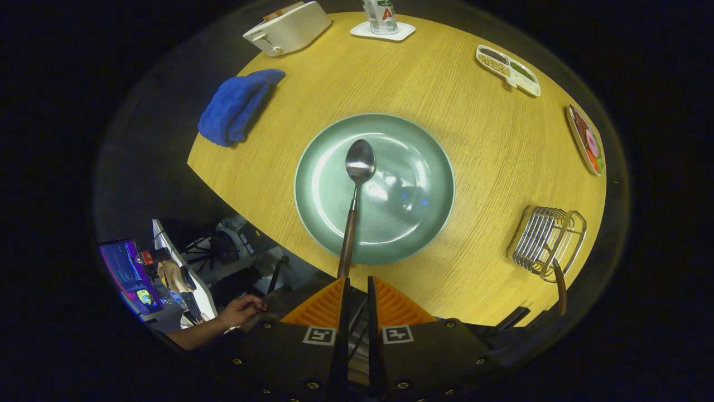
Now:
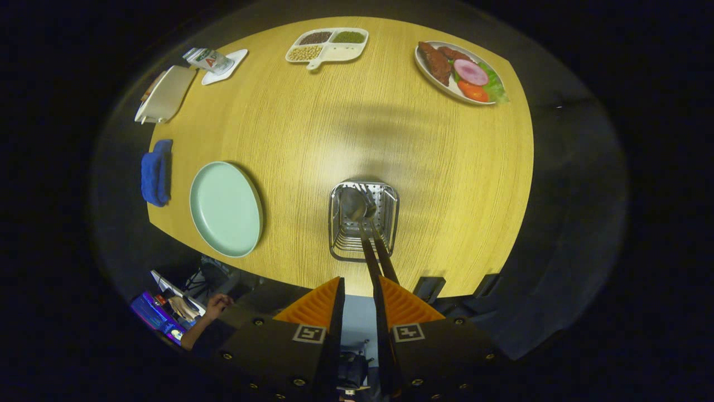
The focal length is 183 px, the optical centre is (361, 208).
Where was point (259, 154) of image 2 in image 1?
[453, 139]
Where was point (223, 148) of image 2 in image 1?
[392, 107]
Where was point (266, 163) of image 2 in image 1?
[460, 154]
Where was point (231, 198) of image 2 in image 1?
[389, 176]
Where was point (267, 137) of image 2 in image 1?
[466, 125]
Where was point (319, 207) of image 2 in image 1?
[500, 226]
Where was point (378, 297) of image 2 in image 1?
on the gripper
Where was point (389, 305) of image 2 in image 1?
on the gripper
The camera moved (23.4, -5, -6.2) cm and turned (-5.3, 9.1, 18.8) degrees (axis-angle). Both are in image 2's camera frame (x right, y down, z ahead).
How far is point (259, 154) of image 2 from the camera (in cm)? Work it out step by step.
In image 1: (453, 139)
Lens distortion: too large to triangulate
Estimated depth ≈ 28.4 cm
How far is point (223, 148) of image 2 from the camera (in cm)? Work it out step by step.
In image 1: (392, 107)
Lens distortion: too large to triangulate
Estimated depth ≈ 27.9 cm
